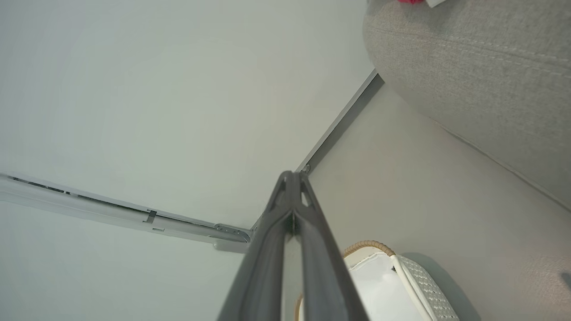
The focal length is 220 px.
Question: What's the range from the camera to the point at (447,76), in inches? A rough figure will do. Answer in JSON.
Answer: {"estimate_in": 9}

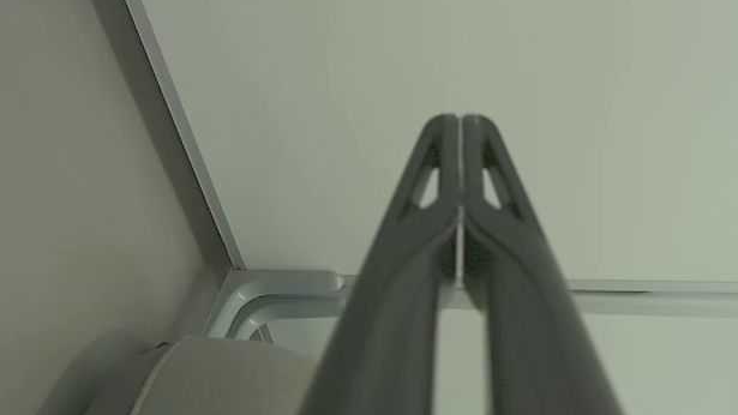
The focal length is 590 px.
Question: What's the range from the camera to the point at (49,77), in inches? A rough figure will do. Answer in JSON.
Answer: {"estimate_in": 27}

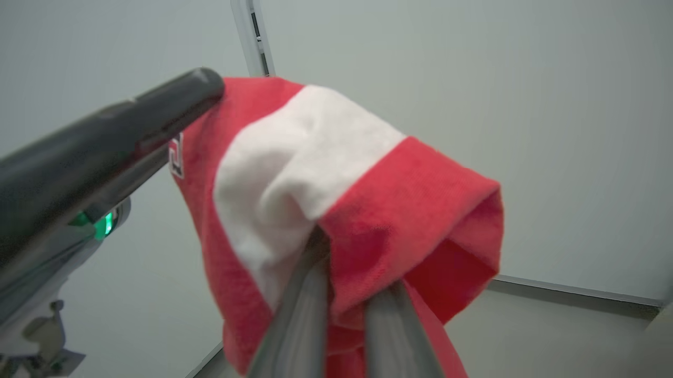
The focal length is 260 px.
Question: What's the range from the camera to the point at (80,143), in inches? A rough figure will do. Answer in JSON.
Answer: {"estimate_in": 3}

